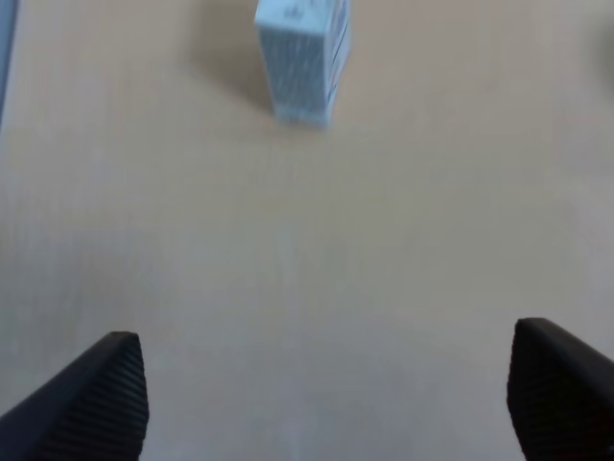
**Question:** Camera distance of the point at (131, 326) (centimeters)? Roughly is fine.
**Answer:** 34cm

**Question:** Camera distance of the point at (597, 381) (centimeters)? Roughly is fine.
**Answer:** 9cm

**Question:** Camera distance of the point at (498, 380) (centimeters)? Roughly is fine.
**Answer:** 32cm

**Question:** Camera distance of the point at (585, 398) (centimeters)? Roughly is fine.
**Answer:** 9cm

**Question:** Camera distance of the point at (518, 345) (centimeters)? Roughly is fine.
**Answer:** 11cm

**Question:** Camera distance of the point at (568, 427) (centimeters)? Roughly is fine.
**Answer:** 10cm

